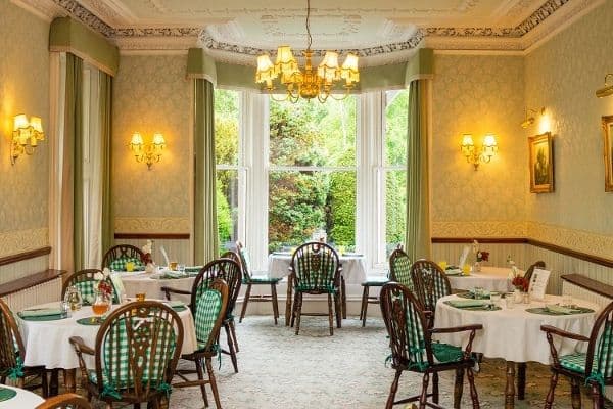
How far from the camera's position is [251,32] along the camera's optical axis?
9039mm

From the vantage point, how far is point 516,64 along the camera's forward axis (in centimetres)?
856

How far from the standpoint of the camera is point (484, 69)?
859 centimetres

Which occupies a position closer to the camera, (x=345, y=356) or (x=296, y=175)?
(x=345, y=356)

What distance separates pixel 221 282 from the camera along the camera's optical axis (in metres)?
5.17

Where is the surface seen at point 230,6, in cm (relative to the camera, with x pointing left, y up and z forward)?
(88, 229, 784)

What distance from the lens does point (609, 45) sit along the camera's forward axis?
6020mm

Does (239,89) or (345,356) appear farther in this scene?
(239,89)

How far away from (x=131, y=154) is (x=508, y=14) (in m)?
4.95

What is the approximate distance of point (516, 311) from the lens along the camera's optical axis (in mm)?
5117

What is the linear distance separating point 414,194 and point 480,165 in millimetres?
917

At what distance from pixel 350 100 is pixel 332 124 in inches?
17.4

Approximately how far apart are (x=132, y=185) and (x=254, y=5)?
278cm

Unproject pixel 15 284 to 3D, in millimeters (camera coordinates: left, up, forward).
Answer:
(2549, -703, 5930)

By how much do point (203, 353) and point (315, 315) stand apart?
11.7 ft

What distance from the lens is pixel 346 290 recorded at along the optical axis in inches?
382

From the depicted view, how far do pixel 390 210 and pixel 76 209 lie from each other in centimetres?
460

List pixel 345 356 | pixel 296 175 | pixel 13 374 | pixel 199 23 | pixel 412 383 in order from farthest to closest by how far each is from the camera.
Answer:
pixel 296 175
pixel 199 23
pixel 345 356
pixel 412 383
pixel 13 374

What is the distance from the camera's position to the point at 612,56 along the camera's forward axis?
5938 millimetres

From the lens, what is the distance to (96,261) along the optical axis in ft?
27.1

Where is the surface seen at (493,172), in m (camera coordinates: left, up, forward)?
(-2.39, 0.41, 8.61)

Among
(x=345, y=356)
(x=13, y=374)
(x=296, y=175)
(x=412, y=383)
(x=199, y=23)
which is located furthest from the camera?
(x=296, y=175)

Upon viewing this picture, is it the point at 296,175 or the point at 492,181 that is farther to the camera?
the point at 296,175
